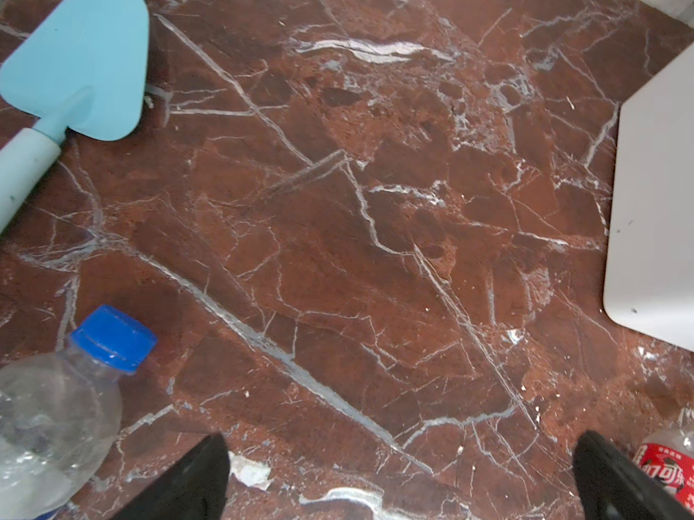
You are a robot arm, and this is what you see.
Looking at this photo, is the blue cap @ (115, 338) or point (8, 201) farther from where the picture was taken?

Point (8, 201).

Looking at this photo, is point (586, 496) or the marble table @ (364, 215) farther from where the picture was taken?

The marble table @ (364, 215).

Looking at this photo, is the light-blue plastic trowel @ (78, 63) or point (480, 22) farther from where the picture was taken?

Point (480, 22).

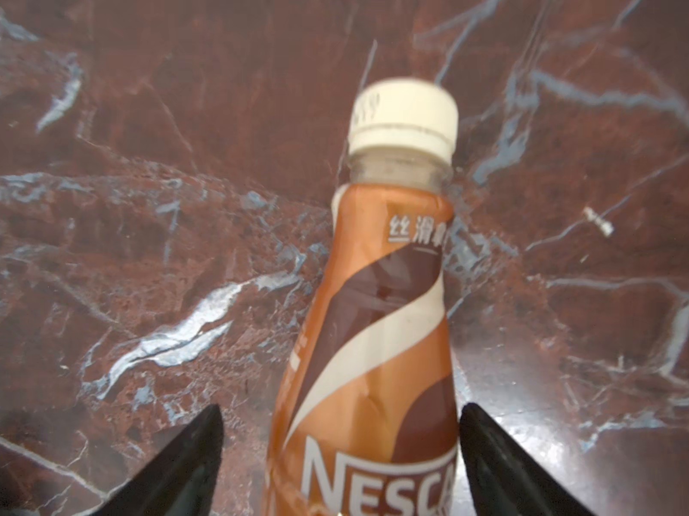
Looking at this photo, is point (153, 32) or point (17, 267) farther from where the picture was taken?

Point (17, 267).

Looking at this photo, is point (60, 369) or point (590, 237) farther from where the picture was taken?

Point (60, 369).

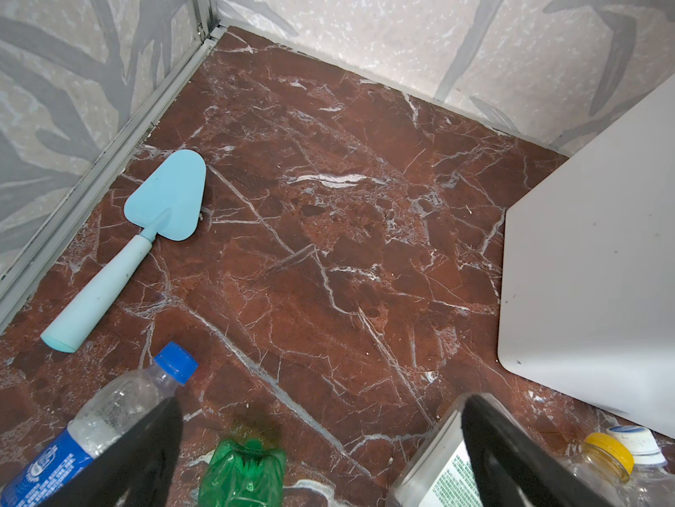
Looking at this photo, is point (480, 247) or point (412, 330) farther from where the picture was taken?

Point (480, 247).

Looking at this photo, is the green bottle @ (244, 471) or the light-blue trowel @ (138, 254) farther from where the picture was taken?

The light-blue trowel.

